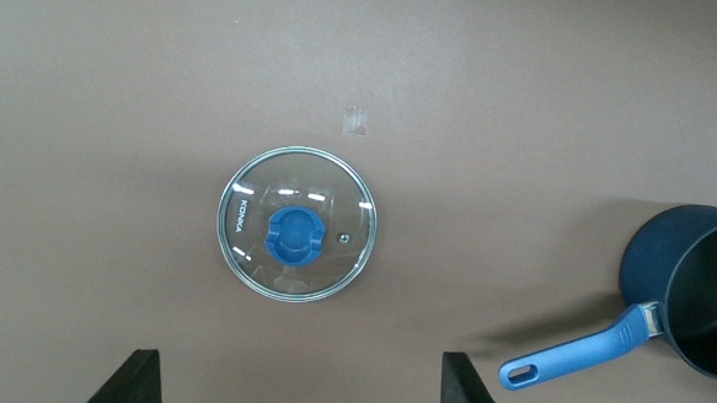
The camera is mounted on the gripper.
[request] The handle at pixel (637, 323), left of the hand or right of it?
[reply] right
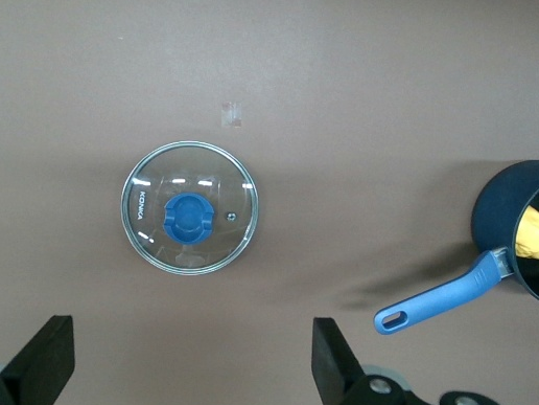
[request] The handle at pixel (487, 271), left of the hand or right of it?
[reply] right
